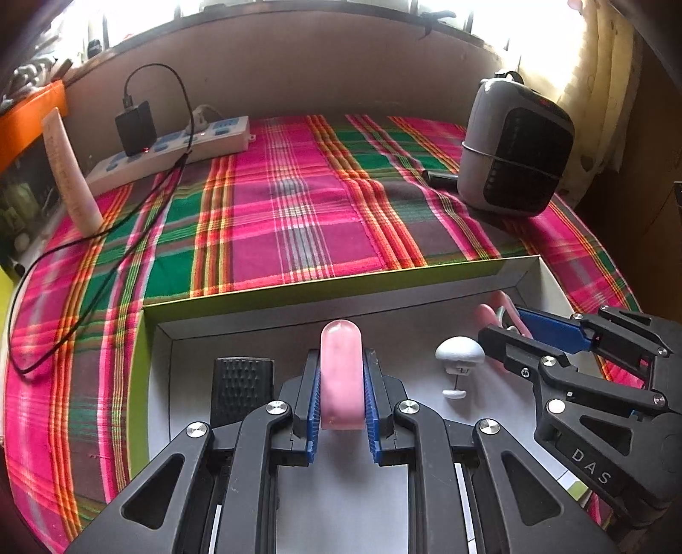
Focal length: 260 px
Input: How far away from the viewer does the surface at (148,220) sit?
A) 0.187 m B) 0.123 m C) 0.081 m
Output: A
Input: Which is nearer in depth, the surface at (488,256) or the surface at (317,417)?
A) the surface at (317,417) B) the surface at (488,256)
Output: A
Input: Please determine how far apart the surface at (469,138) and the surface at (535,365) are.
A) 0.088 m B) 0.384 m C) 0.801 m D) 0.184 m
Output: D
